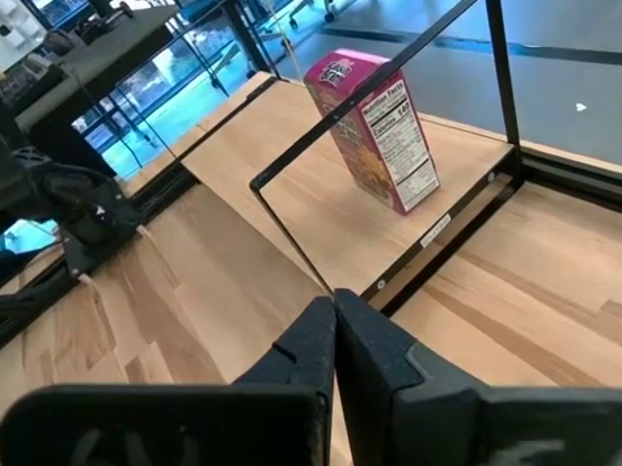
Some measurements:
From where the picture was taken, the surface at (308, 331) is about 8.0 centimetres away.
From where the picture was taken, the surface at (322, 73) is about 31.4 centimetres away.
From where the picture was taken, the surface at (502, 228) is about 36.6 centimetres away.
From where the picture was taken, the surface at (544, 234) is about 34.5 centimetres away.
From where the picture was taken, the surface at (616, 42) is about 172.3 centimetres away.
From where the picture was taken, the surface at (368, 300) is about 34.3 centimetres away.
